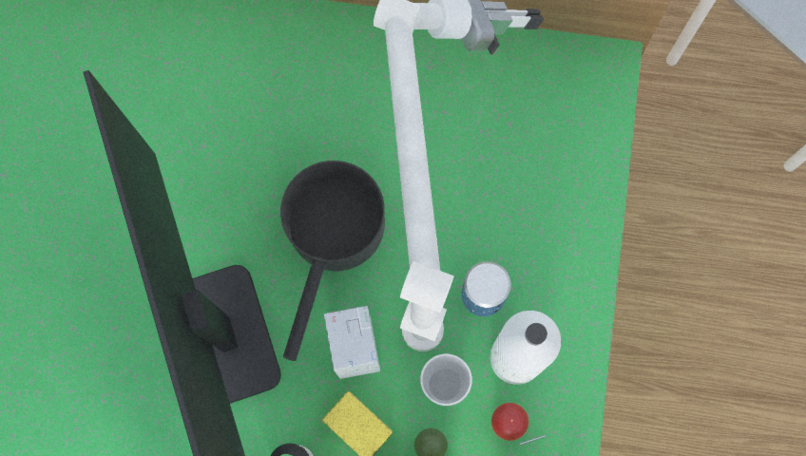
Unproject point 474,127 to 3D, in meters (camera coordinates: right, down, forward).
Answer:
(0.125, -0.175, 1.919)

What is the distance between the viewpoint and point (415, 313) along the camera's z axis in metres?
1.57

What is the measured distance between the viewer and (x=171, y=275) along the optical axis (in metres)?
1.56

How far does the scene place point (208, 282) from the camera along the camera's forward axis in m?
1.85

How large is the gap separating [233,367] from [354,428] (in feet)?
0.75

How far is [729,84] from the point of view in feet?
8.82

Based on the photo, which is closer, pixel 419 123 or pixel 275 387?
pixel 419 123

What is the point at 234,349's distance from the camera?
1827 millimetres

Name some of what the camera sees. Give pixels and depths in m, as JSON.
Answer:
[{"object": "sponge", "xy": [357, 426], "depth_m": 1.771}, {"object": "ball", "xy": [431, 443], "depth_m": 1.747}]

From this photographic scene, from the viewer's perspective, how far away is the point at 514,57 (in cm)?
194.8

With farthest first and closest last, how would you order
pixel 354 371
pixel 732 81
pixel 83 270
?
pixel 732 81, pixel 83 270, pixel 354 371

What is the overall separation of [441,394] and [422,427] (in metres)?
0.06

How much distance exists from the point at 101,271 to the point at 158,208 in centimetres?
29.1

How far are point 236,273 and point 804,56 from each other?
4.000 feet

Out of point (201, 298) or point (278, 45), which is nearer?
point (201, 298)

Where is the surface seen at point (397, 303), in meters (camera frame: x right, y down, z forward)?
(-0.009, 0.127, 1.852)

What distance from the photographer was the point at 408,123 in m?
1.57

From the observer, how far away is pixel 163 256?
5.079 feet
